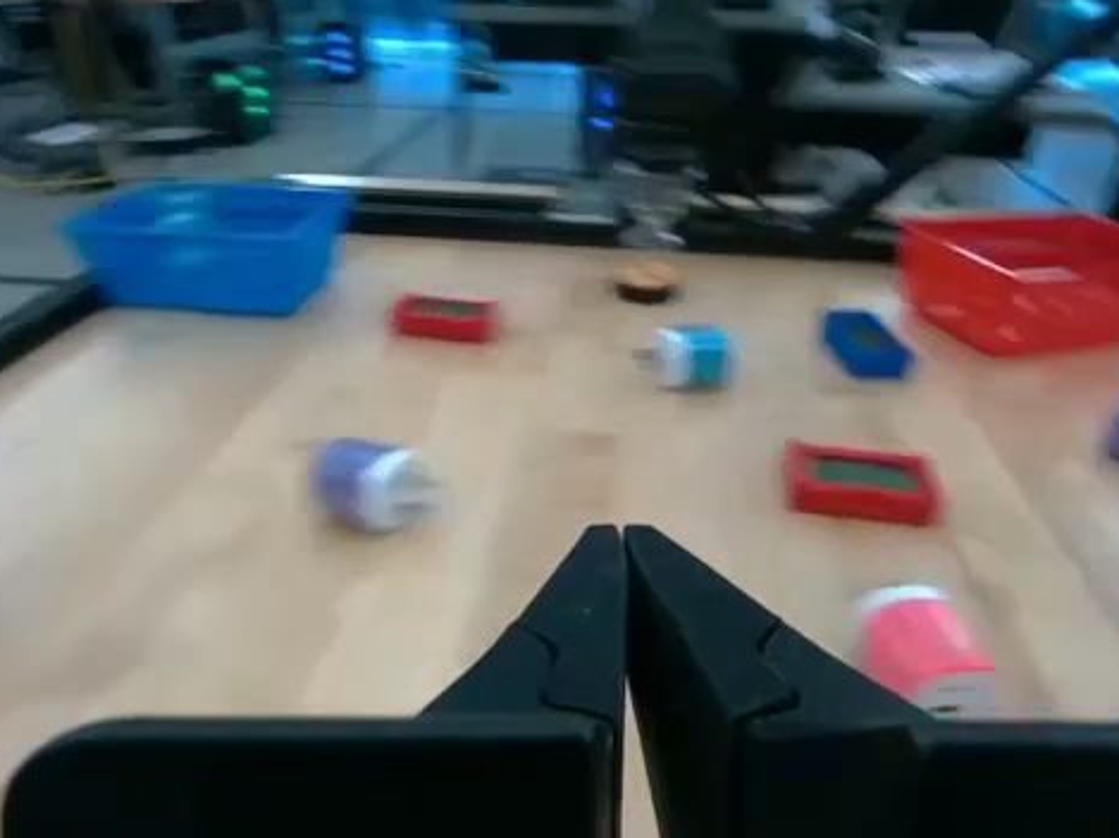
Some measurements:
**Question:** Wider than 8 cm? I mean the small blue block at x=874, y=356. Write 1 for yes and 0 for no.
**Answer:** 0

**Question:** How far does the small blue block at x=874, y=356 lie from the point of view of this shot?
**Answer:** 43.9 cm.

